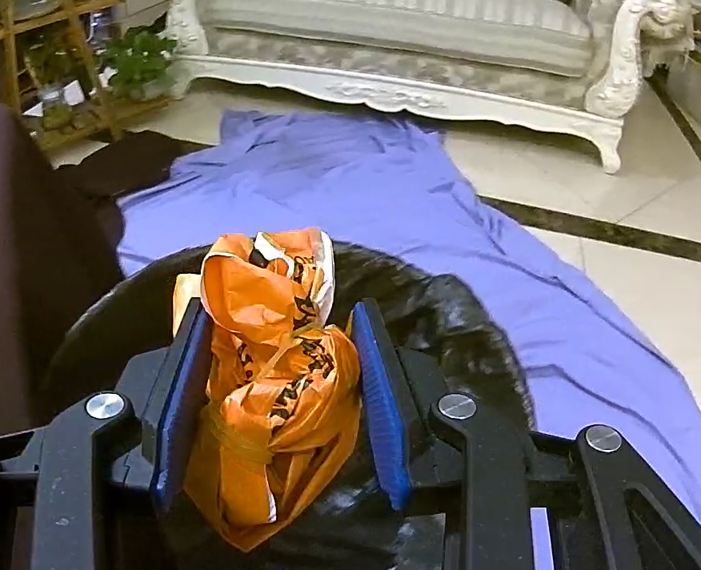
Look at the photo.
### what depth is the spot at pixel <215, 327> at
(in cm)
10.9

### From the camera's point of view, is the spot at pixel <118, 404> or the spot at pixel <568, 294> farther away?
spot at pixel <568, 294>

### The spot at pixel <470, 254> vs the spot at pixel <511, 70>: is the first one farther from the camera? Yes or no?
No.

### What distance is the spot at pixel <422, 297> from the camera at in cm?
31.5

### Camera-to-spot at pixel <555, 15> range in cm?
120.1

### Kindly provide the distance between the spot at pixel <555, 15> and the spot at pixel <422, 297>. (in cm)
130.3

